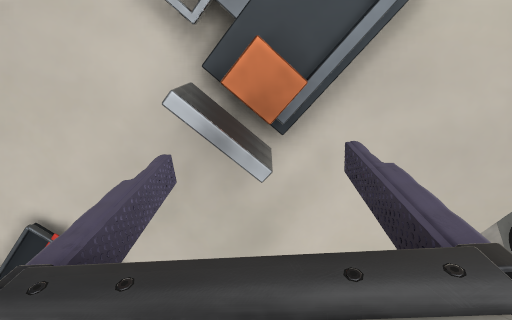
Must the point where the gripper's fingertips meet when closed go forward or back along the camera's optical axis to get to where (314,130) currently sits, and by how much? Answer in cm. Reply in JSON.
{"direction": "forward", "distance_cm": 7.9}

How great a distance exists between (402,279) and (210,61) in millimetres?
227

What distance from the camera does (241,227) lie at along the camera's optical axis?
335 mm

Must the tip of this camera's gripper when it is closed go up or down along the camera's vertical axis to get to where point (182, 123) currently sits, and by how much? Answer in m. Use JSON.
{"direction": "up", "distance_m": 0.041}

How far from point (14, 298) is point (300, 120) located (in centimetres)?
25.1

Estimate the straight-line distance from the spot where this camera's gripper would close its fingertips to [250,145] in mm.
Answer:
18

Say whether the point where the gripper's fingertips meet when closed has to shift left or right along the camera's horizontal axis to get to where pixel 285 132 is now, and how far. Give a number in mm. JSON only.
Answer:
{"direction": "right", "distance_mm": 27}

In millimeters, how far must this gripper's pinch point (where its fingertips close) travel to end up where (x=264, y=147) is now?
38

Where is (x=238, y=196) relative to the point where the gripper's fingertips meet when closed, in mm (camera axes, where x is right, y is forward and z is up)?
(-22, 111, -40)

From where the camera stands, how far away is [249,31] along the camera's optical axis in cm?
23.5

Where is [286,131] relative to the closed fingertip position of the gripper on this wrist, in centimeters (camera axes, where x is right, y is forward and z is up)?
(2.8, 5.9, 3.0)

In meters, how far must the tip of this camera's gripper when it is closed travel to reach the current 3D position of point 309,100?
0.09

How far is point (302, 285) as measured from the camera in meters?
0.07

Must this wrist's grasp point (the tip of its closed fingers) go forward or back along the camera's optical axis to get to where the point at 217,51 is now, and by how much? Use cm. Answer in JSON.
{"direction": "forward", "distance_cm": 3.3}

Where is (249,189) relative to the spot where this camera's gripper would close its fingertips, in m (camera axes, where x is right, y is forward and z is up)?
(-0.009, 0.107, -0.032)

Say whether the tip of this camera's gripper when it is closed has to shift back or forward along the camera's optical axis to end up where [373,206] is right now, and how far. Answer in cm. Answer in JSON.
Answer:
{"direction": "back", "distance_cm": 5.7}

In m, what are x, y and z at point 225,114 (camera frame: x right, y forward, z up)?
(-0.026, 0.236, 0.039)

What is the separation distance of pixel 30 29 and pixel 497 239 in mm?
1707

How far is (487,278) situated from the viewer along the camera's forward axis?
6.4 centimetres

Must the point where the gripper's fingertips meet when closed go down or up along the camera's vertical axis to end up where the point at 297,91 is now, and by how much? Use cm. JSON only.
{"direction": "up", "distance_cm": 5.5}
